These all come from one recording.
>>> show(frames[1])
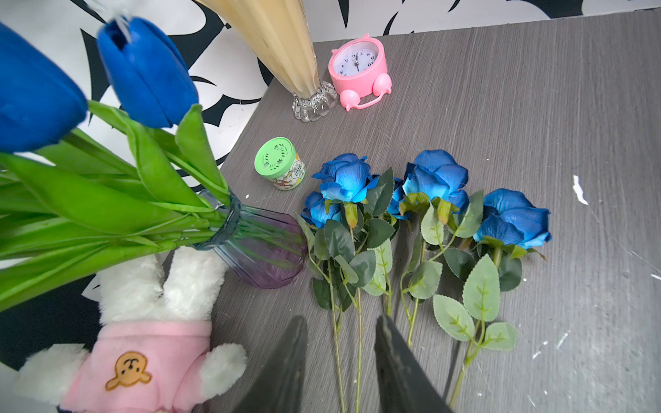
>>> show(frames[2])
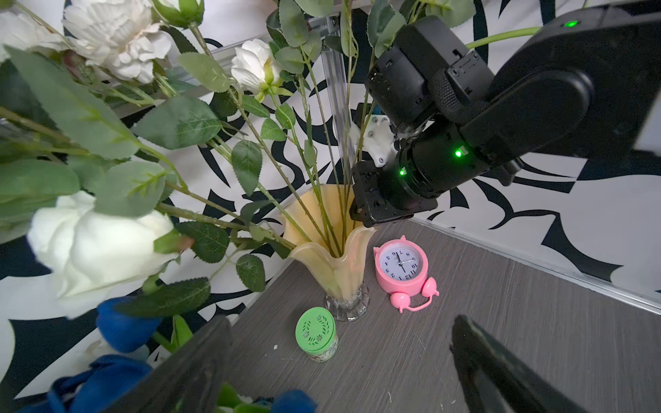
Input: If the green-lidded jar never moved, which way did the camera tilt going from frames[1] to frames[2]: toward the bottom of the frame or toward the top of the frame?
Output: Toward the top of the frame
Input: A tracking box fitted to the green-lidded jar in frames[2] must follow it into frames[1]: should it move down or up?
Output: Up
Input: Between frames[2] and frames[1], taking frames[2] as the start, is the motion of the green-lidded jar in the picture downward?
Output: No
